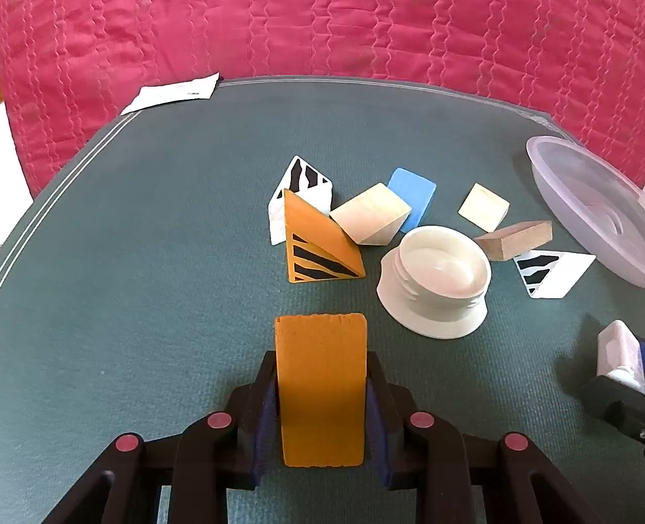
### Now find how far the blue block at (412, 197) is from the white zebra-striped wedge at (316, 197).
About 62 mm

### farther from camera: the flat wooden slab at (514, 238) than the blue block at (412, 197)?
Nope

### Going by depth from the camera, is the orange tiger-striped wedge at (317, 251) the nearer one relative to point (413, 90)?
Yep

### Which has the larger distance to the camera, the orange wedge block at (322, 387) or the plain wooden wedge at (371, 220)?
The plain wooden wedge

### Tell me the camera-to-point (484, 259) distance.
About 150 mm

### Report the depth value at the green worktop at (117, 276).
About 163 mm

